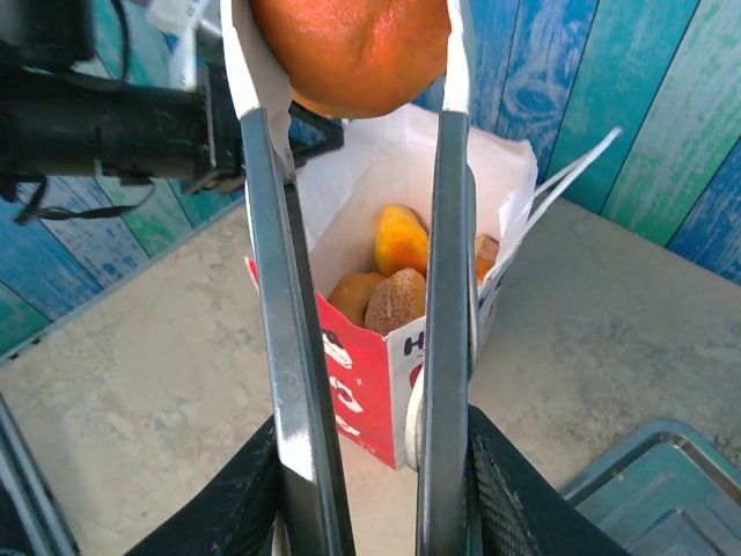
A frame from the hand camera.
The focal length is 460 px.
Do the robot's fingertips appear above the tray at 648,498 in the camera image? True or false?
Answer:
True
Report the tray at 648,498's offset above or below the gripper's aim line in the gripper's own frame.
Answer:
Down: 30.3 centimetres
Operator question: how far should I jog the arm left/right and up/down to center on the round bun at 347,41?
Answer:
Left: 0.9 centimetres; up: 7.3 centimetres
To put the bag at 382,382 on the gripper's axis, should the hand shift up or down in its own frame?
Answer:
Down
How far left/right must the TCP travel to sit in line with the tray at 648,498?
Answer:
Right: 25.3 centimetres
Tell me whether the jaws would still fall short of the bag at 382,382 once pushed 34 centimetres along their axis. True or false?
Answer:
False
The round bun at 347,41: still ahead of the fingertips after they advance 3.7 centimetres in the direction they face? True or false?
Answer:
True
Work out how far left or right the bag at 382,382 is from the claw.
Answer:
Right: 0.4 centimetres
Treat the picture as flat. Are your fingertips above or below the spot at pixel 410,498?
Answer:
Above
